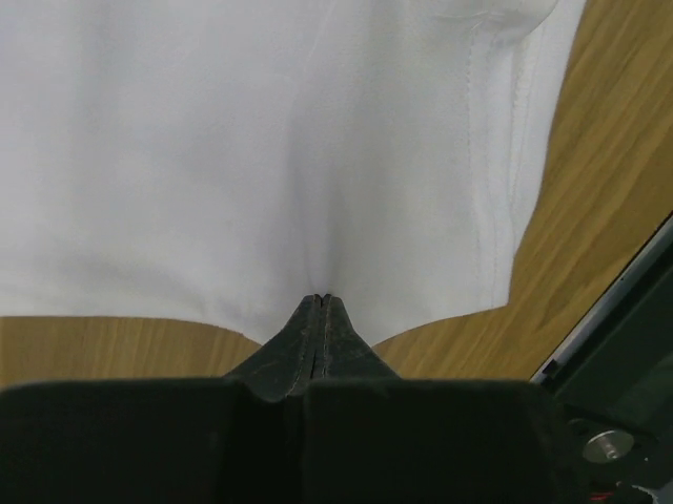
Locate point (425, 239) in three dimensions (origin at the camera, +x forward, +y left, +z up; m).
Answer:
(0.176, -0.037, 0.008)

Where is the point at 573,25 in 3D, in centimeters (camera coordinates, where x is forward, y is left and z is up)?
(13.7, -7.9, 7.8)

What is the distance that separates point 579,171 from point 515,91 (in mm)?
46

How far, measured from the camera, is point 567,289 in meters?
0.194

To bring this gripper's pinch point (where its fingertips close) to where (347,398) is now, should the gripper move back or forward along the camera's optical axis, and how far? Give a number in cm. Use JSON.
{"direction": "back", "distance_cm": 11.6}

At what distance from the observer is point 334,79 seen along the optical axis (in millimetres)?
142

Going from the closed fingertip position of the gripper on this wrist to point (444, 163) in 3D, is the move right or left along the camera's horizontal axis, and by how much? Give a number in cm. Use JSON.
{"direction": "right", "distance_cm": 4.6}

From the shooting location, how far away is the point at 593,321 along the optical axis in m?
0.213

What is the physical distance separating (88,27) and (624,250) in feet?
0.748

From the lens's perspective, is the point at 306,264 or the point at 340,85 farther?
the point at 306,264

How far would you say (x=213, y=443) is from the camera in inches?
1.29

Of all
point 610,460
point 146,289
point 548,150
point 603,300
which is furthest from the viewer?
point 610,460

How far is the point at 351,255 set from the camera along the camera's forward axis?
0.587ft

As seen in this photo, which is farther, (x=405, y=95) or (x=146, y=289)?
(x=146, y=289)

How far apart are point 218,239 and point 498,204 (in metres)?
0.117

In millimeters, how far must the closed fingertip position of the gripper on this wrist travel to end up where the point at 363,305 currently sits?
46

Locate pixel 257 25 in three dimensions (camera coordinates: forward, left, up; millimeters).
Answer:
(133, 27, 76)

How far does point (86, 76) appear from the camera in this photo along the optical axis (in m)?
0.139

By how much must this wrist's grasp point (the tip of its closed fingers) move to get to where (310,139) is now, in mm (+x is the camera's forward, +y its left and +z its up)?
(4, 5, 61)

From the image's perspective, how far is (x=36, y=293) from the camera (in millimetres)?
180

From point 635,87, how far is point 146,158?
0.184 meters

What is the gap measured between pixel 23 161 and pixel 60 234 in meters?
0.031

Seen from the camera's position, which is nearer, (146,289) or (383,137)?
(383,137)

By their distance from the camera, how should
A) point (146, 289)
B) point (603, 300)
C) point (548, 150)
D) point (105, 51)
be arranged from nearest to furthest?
point (105, 51)
point (548, 150)
point (146, 289)
point (603, 300)

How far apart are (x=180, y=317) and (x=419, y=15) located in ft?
0.517

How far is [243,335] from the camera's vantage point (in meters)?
0.199

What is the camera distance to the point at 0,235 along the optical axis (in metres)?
0.165
